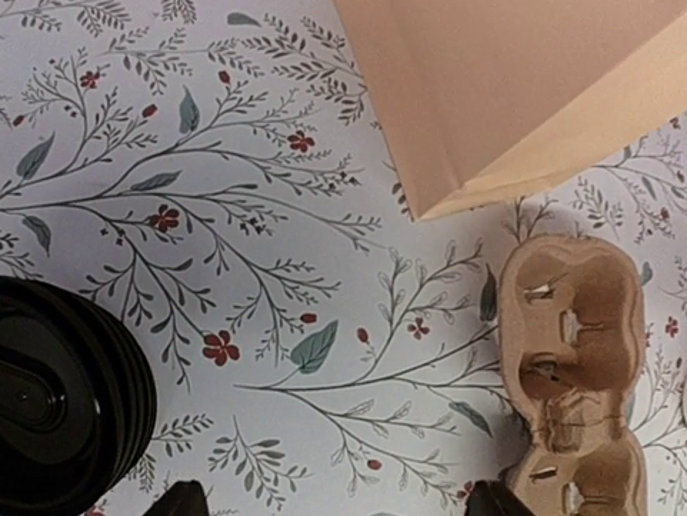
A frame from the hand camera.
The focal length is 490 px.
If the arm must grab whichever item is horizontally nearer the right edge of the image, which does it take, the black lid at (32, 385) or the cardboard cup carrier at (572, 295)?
the cardboard cup carrier
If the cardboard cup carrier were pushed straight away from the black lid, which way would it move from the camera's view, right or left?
right
